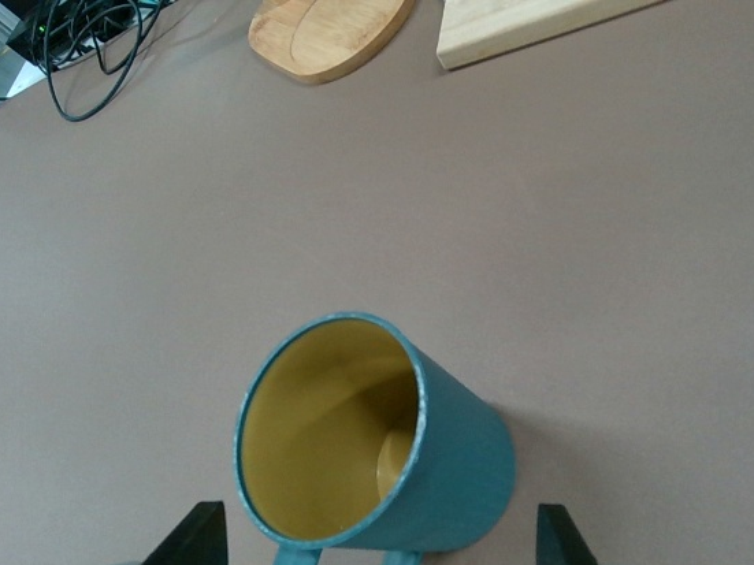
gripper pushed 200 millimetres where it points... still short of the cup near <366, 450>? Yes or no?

No.

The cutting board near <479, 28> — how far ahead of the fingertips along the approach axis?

21.2 centimetres.

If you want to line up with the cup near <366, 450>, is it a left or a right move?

Left.

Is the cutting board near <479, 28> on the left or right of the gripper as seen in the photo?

Right.

